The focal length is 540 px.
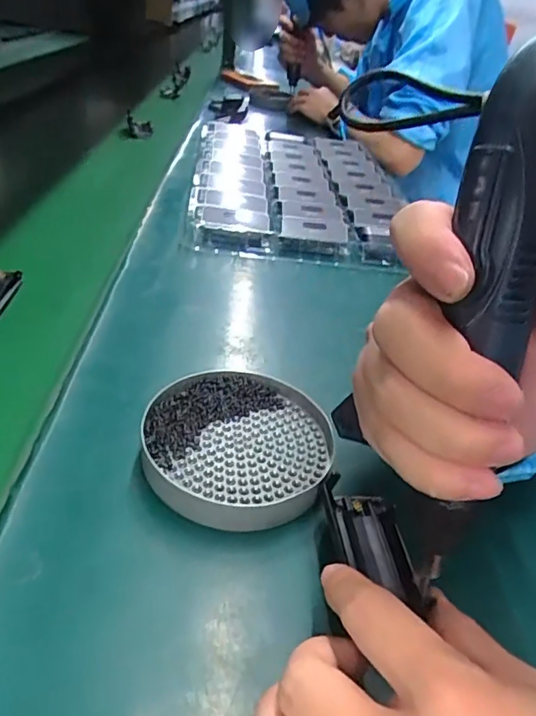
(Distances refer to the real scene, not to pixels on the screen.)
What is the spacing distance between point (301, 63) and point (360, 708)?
4.181 ft

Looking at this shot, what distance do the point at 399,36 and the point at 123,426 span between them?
3.028ft

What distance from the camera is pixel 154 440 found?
12.29 inches

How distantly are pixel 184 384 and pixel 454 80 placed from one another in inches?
32.49

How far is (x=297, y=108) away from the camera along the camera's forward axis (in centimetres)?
115.9

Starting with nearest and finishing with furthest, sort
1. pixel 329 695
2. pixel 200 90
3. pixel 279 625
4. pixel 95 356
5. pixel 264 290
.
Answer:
pixel 329 695
pixel 279 625
pixel 95 356
pixel 264 290
pixel 200 90

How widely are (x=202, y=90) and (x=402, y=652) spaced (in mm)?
1423

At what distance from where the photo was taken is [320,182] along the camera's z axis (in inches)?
29.06

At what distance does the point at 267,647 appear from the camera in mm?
237

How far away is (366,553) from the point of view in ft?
0.921

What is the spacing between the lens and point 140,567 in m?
0.264

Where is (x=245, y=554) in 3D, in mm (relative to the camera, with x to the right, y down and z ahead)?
(-12, 103, 280)

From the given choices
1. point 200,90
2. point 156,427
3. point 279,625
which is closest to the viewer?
point 279,625

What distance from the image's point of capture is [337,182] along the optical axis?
2.473ft

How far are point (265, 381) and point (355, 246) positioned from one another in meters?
0.286

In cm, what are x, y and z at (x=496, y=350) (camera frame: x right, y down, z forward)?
(8.2, -0.3, 19.3)

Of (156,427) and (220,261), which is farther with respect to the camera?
(220,261)

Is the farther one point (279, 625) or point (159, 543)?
point (159, 543)

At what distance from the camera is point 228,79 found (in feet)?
4.652

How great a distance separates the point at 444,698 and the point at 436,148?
0.937 meters

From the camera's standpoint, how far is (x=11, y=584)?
238mm

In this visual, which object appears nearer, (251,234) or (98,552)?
(98,552)

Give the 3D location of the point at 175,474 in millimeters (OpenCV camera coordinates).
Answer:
(-51, 65, 297)
